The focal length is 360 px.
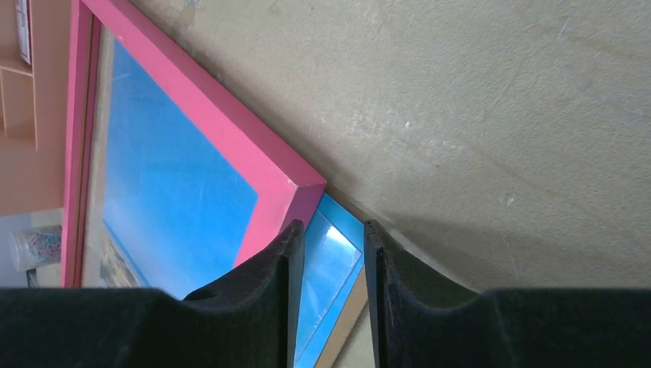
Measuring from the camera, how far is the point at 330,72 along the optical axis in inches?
6.54

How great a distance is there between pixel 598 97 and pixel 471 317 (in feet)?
0.320

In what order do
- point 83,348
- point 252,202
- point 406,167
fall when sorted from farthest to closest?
point 252,202
point 406,167
point 83,348

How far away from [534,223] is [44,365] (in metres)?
0.127

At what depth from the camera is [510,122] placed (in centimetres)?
11.8

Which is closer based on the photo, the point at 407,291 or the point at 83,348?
the point at 83,348

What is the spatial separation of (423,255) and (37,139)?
0.440 meters

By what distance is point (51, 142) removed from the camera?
16.00 inches

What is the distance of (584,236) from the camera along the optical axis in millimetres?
107

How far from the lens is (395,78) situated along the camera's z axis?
0.473ft

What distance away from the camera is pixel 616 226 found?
0.102 metres

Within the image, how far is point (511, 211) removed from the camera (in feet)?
0.396

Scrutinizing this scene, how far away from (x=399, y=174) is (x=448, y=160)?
0.022 meters

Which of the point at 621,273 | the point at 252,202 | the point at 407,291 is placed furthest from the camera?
the point at 252,202

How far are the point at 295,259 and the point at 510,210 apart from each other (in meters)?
0.076

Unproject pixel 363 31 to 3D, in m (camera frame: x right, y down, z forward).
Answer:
(0.016, -0.065, 0.152)

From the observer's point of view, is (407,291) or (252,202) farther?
(252,202)

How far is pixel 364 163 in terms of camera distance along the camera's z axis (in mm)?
160

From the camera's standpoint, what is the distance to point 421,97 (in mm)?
138

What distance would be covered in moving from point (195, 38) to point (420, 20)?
16.4 cm

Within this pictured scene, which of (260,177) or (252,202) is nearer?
(260,177)

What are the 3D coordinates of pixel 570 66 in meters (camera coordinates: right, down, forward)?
(0.074, -0.035, 0.105)

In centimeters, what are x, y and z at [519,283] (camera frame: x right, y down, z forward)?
(6.8, 3.5, 12.2)
